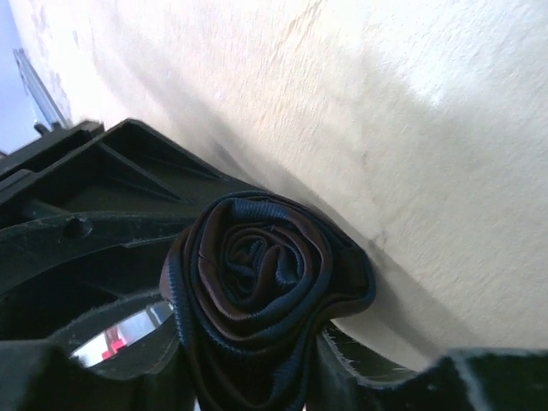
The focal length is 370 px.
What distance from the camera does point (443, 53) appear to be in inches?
3.55

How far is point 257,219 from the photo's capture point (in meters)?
0.132

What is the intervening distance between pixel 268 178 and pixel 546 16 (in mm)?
112

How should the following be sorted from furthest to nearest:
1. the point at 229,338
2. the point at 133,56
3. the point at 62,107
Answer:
1. the point at 62,107
2. the point at 133,56
3. the point at 229,338

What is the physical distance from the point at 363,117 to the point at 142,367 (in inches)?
3.56

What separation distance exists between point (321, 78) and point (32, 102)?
2.418 ft

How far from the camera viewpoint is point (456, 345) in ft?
0.390

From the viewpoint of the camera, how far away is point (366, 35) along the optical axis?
0.104 metres

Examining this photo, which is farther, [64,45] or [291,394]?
[64,45]

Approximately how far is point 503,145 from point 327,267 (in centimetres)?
5.8

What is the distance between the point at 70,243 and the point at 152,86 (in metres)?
0.139

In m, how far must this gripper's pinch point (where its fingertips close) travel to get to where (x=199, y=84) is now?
0.111

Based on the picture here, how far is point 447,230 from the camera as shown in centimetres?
10.7

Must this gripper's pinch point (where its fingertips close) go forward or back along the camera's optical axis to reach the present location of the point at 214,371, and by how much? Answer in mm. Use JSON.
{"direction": "back", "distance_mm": 45}

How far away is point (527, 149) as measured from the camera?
84 millimetres

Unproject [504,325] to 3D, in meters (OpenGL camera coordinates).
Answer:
(0.063, -0.033, -0.103)

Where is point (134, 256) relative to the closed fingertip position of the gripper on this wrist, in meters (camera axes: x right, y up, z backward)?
(-0.049, 0.016, -0.008)

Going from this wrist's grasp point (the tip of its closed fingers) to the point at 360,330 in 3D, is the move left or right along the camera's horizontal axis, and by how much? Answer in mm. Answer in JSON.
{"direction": "right", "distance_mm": 45}

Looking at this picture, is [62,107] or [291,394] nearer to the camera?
[291,394]

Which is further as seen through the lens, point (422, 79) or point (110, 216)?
point (110, 216)

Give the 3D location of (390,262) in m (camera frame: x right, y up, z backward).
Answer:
(0.040, -0.019, -0.128)

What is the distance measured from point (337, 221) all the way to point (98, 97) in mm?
290

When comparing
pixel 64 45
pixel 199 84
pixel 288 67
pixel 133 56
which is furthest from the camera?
pixel 64 45

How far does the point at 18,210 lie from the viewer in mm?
128

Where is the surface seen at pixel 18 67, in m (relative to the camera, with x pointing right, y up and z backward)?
(-0.462, 0.250, -0.646)

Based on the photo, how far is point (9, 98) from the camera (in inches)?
26.80

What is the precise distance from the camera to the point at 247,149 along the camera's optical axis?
173mm
